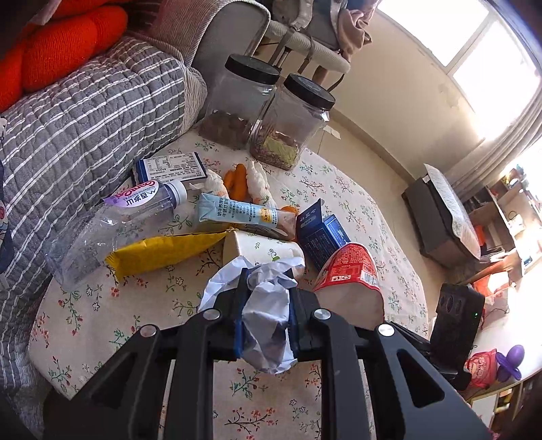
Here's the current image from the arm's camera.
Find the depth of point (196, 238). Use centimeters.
Point (196, 238) sits about 18.0cm away.
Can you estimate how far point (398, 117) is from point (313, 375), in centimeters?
Looks like 185.7cm.
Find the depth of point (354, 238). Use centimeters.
I'd say 37.8cm.
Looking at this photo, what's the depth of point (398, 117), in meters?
The depth is 1.316m.
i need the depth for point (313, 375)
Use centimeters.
20.9cm or so.
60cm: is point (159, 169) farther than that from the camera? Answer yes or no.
no
